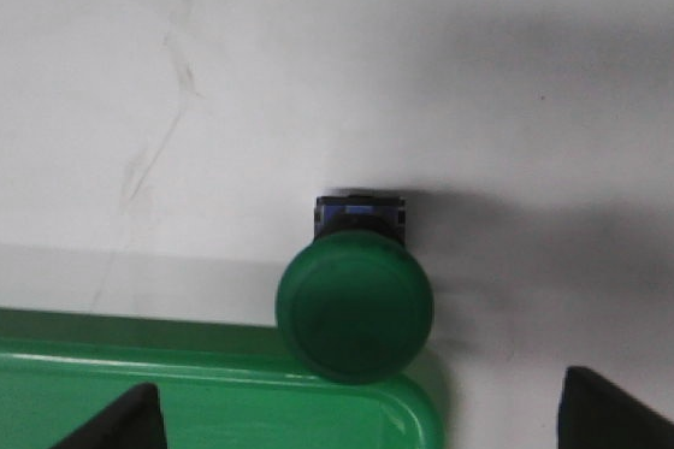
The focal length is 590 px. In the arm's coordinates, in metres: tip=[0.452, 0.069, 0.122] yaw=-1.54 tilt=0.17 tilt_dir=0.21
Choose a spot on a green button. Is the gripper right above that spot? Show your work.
Green button: pixel (353, 294)
Going straight down, the gripper lands at: (373, 363)
Error right in the image ≈ -0.004 m
Error up in the image ≈ 0.018 m
Image right, in the arm's axes = (cos(yaw), sin(yaw)) = (cos(-1.54), sin(-1.54)) = (0.031, -1.000)
Image up, in the arm's axes = (-sin(yaw), cos(yaw)) = (1.000, 0.031)
Move = error right × image right + error up × image up = -0.004 × (0.031, -1.000) + 0.018 × (1.000, 0.031) = (0.018, 0.005) m
Target = tip + move = (0.452, 0.069) + (0.018, 0.005) = (0.470, 0.074) m
Length of the move = √(0.018² + 0.005²) = 0.019 m
Lined up (within 0.02 m)? 0.019 < 0.02, so yes
